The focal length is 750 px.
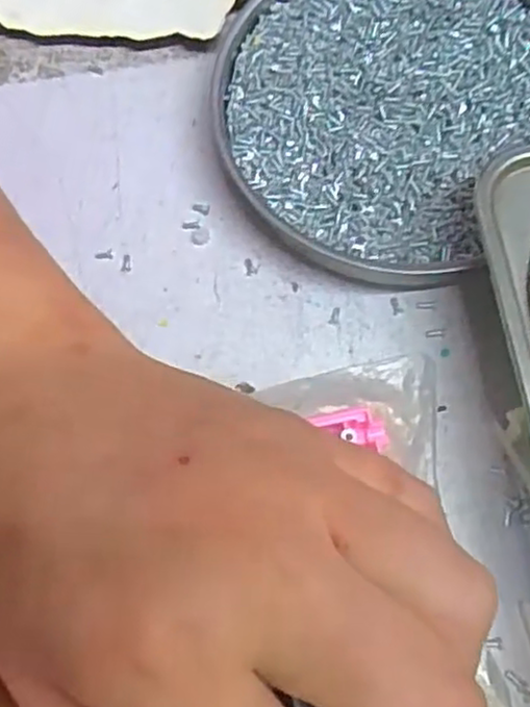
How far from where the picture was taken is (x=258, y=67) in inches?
10.88

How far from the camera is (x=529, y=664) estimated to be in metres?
0.233

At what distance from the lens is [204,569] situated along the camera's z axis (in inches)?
5.34

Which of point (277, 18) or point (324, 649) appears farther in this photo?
point (277, 18)

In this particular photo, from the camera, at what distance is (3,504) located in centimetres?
15.3

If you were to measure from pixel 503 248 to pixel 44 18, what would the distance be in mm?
204

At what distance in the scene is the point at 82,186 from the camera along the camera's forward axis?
285 millimetres

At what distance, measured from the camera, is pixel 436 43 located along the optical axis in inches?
11.15

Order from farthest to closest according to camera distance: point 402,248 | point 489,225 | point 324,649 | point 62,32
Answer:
point 62,32
point 402,248
point 489,225
point 324,649

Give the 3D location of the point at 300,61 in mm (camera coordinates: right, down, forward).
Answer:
(14, -112, 280)

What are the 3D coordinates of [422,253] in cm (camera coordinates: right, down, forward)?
(5.5, -3.5, 26.0)

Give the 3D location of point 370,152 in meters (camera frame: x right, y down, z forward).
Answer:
(0.039, -0.075, 0.274)

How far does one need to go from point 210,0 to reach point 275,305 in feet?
0.423

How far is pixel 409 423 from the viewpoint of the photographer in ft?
0.729

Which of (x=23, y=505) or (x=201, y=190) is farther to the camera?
(x=201, y=190)

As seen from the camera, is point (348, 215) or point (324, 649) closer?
point (324, 649)

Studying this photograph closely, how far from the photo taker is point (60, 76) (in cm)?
29.9

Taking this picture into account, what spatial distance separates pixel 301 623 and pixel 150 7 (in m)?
0.251

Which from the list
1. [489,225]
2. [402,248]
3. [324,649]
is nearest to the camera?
[324,649]

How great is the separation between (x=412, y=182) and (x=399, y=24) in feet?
0.230

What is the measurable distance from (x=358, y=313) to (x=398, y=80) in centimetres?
9.3

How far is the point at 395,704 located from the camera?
0.131 meters

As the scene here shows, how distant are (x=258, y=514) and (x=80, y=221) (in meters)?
0.171
